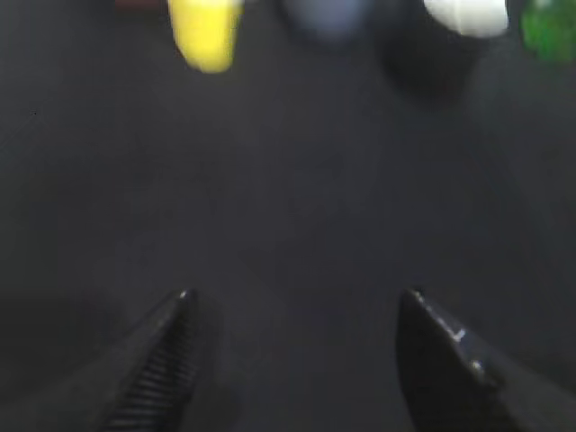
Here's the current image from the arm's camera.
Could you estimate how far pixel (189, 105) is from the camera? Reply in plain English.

From the viewpoint of this photo, pixel (189, 105) is 15.1 inches away.

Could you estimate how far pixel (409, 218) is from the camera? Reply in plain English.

From the viewpoint of this photo, pixel (409, 218) is 14.0 inches away.

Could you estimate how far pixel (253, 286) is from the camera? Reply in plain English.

From the viewpoint of this photo, pixel (253, 286) is 12.1 inches away.

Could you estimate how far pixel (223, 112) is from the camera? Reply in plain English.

From the viewpoint of this photo, pixel (223, 112) is 15.2 inches away.

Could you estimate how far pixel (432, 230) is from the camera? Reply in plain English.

From the viewpoint of this photo, pixel (432, 230) is 13.9 inches away.

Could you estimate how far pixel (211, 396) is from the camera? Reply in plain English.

From the viewpoint of this photo, pixel (211, 396) is 10.5 inches away.

